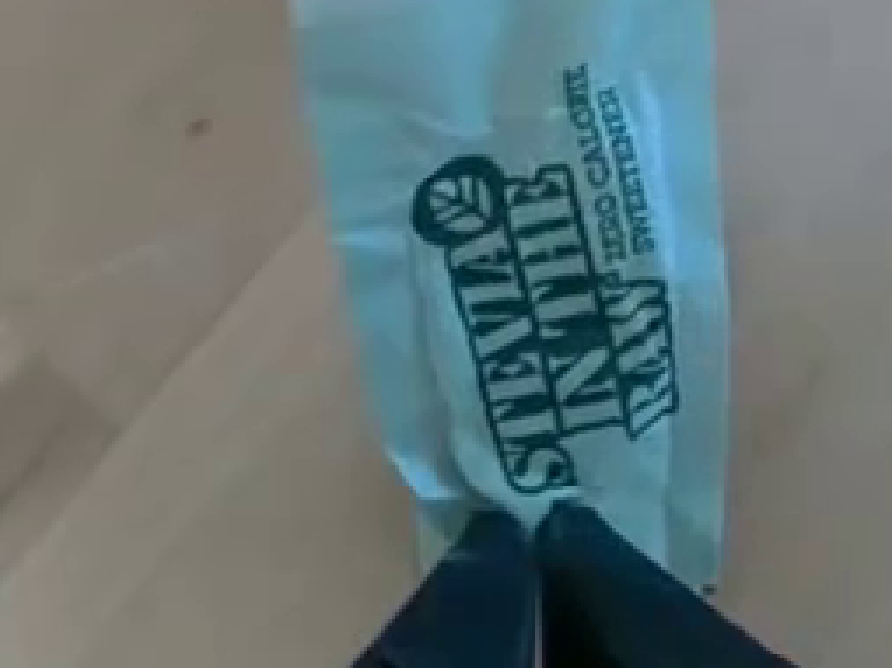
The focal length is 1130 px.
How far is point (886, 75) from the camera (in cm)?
10.1
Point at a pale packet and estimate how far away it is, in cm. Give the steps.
Position in the image: (529, 222)
Edge pixels: (337, 259), (722, 249)
Span in pixels = √((722 - 337)² + (259 - 249)²) = 385 px
Actual span ≈ 3.5 cm
Distance from the camera = focal length × actual span / span in pixels = 1130 × 3.5 / 385 = 10.3 cm
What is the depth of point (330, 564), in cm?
10.9
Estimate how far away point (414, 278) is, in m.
0.104
